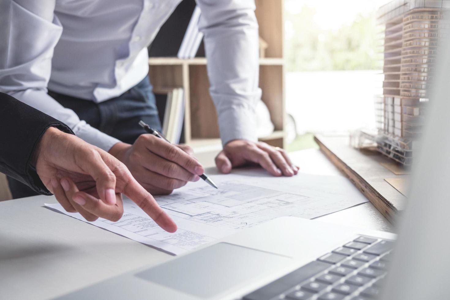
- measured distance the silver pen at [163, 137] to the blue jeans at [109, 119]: 11 in
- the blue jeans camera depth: 47 in
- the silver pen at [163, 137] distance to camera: 37 in
